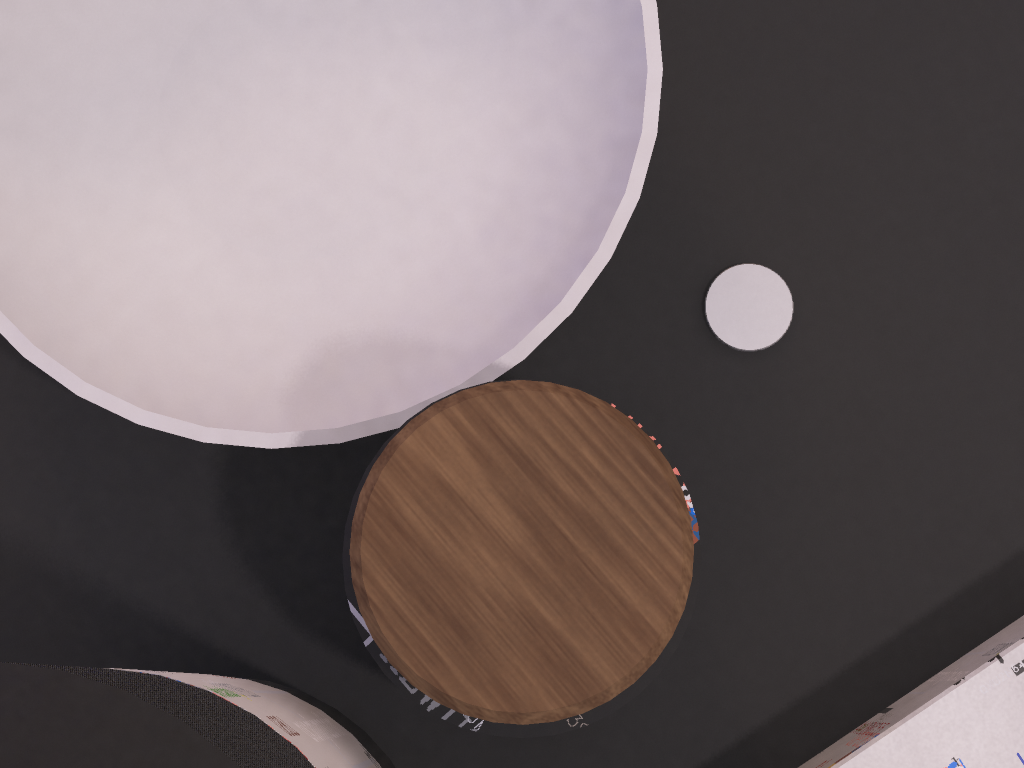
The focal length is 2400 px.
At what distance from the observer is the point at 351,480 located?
1.673 feet

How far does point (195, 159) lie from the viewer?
1.689 feet

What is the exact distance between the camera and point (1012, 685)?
0.46 m

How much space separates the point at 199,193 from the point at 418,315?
5.6 cm

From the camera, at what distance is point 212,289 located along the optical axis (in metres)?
0.51

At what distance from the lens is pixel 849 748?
473 mm

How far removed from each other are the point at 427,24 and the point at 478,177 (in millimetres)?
36

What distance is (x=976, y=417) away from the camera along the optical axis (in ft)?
1.68

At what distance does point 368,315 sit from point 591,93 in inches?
2.60

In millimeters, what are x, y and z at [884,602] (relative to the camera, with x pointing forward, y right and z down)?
(506, 79, 46)

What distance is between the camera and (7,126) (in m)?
0.50

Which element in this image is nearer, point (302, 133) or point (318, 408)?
point (318, 408)

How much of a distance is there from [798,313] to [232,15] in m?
0.14

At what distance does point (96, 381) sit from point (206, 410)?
0.074ft

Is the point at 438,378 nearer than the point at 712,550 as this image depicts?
Yes

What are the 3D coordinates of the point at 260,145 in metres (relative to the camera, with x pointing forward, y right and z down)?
(0.515, -0.054, -0.051)

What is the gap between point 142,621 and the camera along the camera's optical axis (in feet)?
1.66

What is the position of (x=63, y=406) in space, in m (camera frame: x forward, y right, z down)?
(0.512, -0.096, 0.005)

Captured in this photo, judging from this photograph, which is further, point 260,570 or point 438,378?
point 260,570

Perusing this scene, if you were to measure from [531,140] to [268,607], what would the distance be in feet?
0.37

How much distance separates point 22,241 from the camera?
49.0 cm
